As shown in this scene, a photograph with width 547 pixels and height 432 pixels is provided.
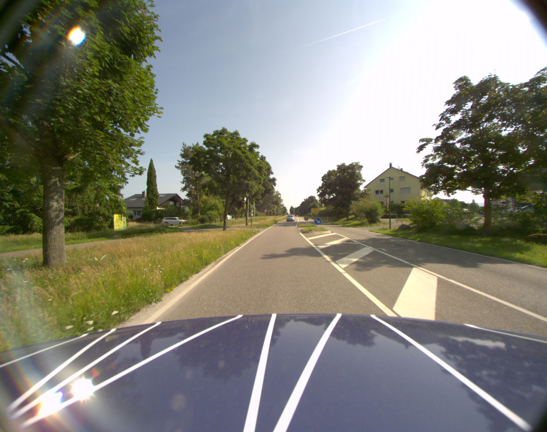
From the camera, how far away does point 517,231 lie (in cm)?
1019

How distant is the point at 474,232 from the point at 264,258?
12.7 m

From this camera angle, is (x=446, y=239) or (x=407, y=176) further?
(x=407, y=176)

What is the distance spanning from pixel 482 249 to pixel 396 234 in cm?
587

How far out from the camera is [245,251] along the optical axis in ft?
29.6

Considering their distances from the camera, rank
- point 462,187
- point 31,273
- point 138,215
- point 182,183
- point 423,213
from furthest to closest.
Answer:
1. point 138,215
2. point 182,183
3. point 423,213
4. point 462,187
5. point 31,273

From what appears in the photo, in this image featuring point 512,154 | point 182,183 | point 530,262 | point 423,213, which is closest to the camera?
point 530,262

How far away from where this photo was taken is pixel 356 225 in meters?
24.8

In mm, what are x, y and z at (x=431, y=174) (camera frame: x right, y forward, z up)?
(8714, 10681, 2409)

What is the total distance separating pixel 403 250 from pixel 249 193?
11731 mm

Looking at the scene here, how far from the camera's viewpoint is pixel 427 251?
849 cm

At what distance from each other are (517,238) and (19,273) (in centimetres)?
1929

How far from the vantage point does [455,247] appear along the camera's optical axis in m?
8.64

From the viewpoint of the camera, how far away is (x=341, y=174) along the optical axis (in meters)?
36.3

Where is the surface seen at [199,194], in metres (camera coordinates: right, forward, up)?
(-14.36, 36.73, 4.50)

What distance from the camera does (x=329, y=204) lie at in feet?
127

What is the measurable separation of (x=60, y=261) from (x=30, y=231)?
539 inches

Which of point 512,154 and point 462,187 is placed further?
point 462,187

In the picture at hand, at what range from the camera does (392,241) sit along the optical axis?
451 inches

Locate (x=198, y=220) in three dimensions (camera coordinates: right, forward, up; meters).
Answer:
(-12.98, 32.92, -0.43)

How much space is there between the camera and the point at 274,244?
11.0m

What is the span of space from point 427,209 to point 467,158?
4.92 meters

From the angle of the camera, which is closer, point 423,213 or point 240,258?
point 240,258
